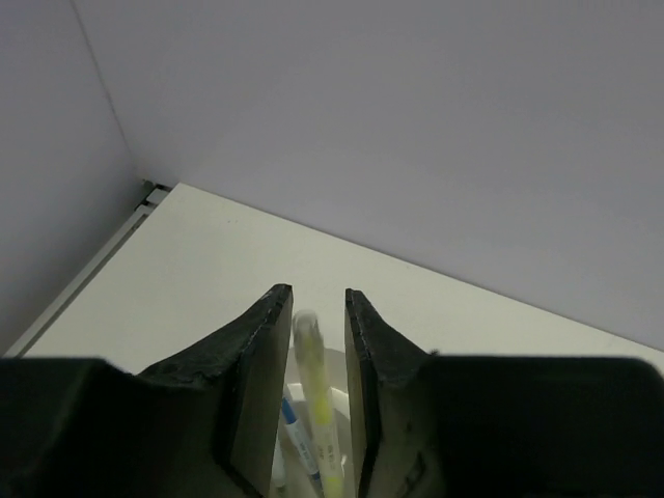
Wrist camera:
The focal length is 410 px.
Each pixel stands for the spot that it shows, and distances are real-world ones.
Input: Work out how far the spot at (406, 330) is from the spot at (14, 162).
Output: It's about 14.7 inches.
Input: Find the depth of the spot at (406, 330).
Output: 15.3 inches, roughly.
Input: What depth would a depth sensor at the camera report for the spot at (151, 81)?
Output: About 15.0 inches from the camera.
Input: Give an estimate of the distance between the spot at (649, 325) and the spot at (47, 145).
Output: roughly 22.9 inches
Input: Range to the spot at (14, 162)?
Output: Around 13.3 inches.
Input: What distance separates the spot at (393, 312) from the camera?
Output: 15.7 inches or so.
